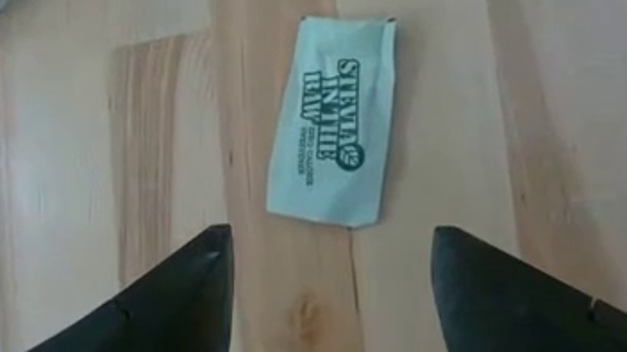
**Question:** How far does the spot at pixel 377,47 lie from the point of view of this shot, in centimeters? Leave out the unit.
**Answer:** 17.1

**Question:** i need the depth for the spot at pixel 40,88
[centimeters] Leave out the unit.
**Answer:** 21.2

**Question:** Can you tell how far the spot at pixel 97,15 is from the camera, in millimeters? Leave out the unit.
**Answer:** 205

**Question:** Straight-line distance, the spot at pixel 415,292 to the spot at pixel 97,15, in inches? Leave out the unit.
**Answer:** 5.8

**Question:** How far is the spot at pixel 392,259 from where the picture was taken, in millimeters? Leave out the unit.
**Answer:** 171

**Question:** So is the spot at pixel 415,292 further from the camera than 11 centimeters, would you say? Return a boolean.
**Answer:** True

